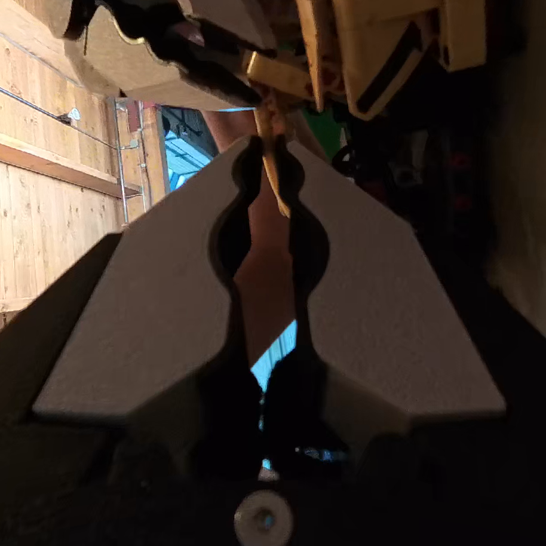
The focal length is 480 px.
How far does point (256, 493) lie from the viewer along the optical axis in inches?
2.25

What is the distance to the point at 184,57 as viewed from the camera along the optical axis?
148mm

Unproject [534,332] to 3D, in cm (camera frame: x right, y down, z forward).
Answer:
(4.1, 0.8, 7.8)

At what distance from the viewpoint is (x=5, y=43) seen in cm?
402.8

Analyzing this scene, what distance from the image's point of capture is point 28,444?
0.214 ft

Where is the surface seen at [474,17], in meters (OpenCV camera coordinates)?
(0.042, -0.055, 0.093)

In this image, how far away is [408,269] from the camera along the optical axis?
88 mm

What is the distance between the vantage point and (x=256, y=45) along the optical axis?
0.125 m

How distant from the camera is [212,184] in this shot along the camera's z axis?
108mm

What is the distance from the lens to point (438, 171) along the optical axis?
144 mm

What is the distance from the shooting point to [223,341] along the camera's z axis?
0.076m

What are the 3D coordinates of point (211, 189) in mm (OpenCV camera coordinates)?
(-14, -20, 107)
